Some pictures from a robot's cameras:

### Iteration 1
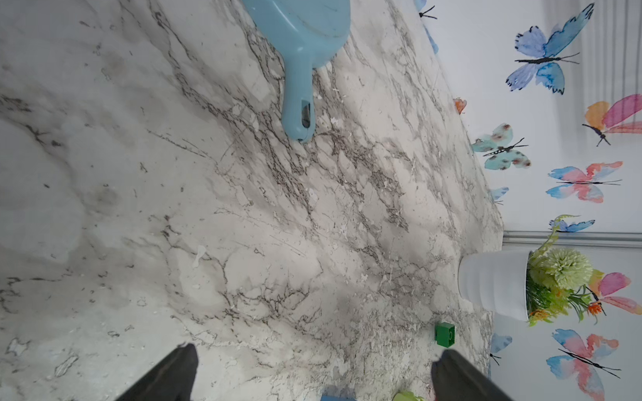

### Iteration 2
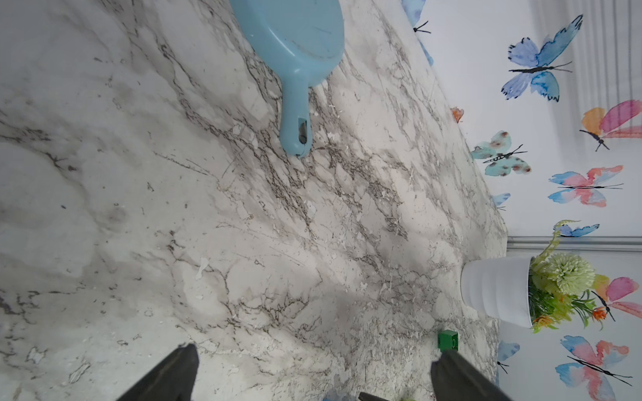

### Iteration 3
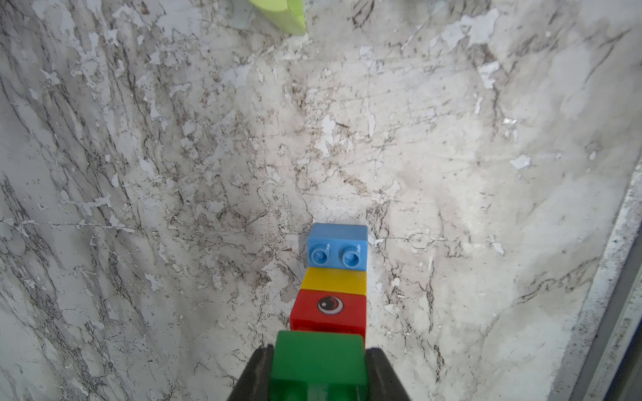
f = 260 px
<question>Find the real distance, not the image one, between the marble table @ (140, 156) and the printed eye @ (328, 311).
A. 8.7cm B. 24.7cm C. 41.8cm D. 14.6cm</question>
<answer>D</answer>
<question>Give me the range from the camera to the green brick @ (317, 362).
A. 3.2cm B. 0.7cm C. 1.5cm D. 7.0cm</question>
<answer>D</answer>
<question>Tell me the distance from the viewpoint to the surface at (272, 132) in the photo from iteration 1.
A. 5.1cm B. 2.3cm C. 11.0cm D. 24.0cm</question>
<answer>D</answer>
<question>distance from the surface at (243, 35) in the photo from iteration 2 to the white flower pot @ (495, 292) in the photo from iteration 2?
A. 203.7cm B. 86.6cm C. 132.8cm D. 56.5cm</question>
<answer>D</answer>
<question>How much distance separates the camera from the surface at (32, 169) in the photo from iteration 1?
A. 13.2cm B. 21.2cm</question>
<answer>A</answer>
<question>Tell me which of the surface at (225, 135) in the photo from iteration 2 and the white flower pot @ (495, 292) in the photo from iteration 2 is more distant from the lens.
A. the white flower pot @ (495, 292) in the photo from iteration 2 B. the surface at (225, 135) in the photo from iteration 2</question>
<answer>A</answer>
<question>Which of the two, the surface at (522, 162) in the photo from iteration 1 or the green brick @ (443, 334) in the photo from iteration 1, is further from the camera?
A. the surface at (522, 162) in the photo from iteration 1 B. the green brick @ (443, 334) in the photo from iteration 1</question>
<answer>A</answer>
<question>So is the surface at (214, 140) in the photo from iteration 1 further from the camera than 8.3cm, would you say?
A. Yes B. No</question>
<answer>A</answer>
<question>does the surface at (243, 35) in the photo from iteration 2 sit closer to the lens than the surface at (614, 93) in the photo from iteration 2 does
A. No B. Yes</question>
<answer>B</answer>
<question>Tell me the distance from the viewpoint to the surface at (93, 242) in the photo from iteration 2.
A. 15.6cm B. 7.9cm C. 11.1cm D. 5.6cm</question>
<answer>A</answer>
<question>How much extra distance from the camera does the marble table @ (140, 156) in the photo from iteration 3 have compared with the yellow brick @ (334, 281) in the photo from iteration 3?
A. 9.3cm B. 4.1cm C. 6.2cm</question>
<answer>B</answer>
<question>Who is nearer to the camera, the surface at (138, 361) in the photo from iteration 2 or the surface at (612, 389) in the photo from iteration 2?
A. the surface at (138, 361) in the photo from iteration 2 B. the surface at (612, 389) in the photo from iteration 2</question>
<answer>A</answer>
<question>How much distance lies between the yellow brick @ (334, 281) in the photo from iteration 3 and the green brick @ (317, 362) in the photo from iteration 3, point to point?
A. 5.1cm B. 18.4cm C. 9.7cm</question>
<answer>A</answer>
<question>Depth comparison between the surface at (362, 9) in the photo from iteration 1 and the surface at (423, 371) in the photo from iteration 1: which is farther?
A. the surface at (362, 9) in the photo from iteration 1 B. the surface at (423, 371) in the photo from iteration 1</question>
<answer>B</answer>
